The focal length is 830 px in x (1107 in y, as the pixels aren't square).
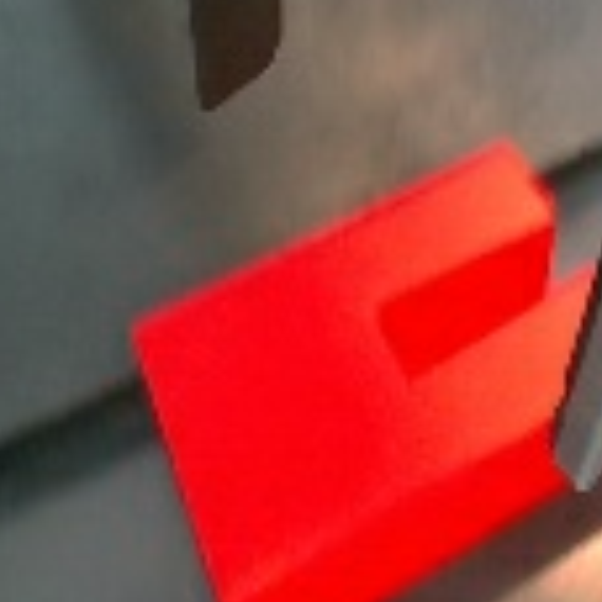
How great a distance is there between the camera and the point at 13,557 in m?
0.187

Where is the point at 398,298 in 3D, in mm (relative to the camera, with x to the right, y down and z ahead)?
(22, 0, 189)

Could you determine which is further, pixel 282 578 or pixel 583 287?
pixel 583 287

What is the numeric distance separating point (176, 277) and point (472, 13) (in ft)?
0.311

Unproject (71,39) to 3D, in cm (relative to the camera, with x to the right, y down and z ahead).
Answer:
(-5.4, -4.6, 20.1)

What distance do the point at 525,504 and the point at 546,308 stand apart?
0.033m

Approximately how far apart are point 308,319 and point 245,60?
4.4 cm

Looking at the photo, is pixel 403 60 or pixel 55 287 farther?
pixel 403 60

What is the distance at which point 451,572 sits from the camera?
0.174 metres

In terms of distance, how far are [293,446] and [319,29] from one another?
0.288 feet

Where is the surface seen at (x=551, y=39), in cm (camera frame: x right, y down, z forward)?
(6.9, -5.4, 22.9)

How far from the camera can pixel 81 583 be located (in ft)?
0.596

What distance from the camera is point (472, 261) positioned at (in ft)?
0.634

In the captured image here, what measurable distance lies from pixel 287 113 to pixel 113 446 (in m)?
0.075

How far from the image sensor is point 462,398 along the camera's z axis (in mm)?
169

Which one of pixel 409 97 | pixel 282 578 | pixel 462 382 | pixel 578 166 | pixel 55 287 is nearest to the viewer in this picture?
pixel 282 578

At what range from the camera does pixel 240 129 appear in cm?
20.9

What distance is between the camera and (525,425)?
0.539 ft

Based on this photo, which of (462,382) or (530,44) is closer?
(462,382)

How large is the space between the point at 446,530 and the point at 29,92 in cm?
12.1

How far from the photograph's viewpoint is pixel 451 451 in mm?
162

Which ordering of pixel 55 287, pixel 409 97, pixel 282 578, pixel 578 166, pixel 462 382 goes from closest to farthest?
pixel 282 578 → pixel 462 382 → pixel 55 287 → pixel 409 97 → pixel 578 166

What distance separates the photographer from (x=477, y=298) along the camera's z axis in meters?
0.200
